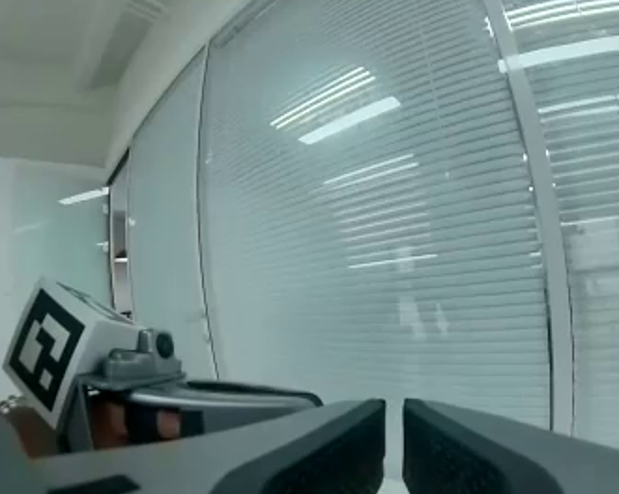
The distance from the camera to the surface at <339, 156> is 67 centimeters.
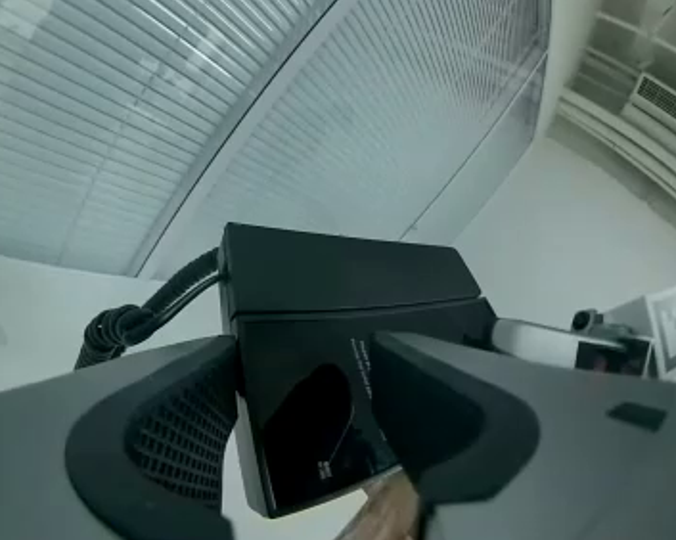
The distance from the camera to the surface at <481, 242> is 229 centimeters.
